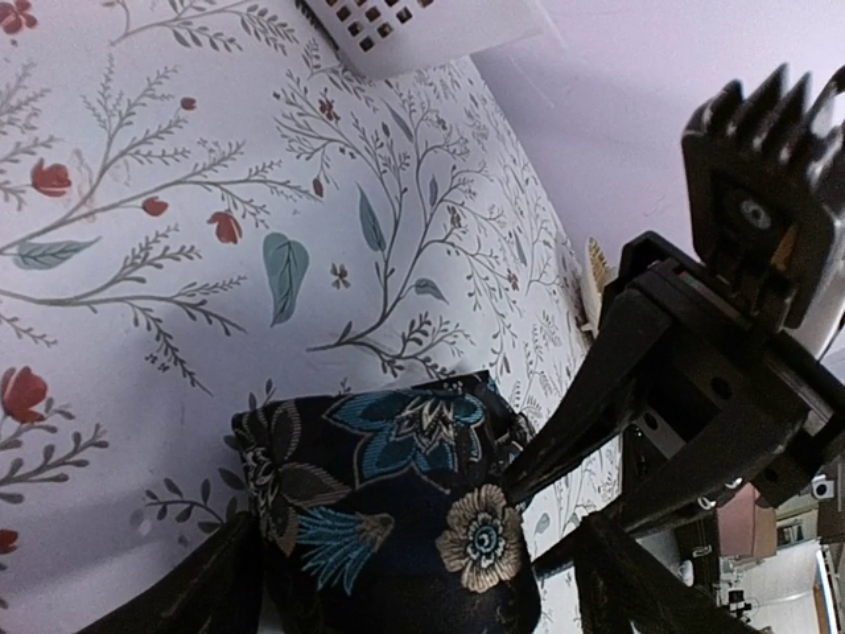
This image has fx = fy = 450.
Along where the gripper points, the separation between its tips and the white basket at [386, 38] is 17.2 cm.
The sideways correction needed to align the end effector with the white basket is 1.7 cm left.
From the wrist cam's viewpoint, getting the tool on the white basket means going up.
